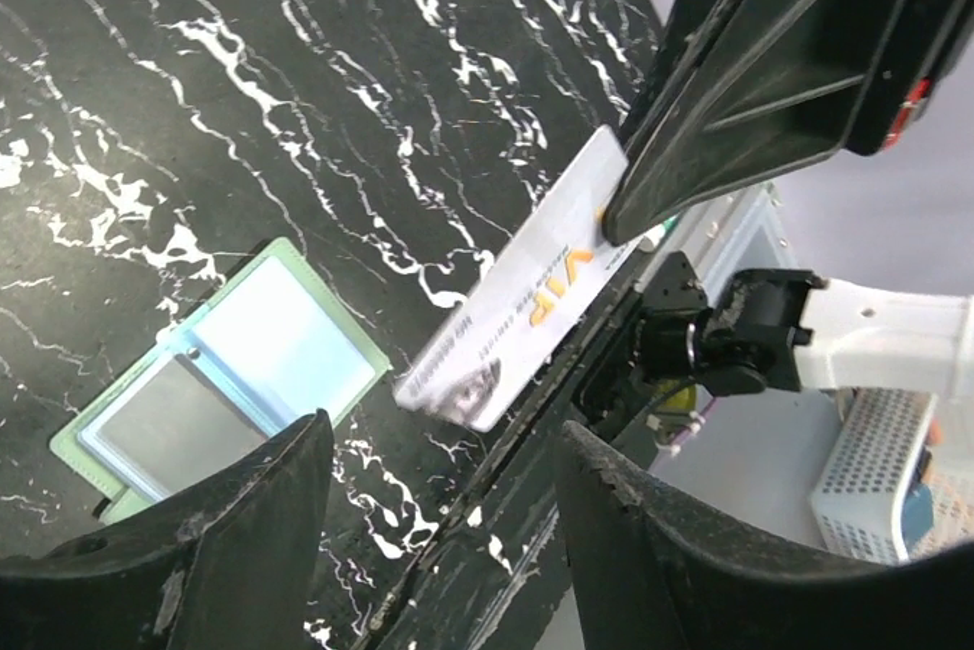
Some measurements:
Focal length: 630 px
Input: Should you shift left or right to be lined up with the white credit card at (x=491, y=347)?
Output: The answer is right.
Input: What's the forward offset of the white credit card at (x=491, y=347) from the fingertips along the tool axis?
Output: 2.8 centimetres from the fingertips.
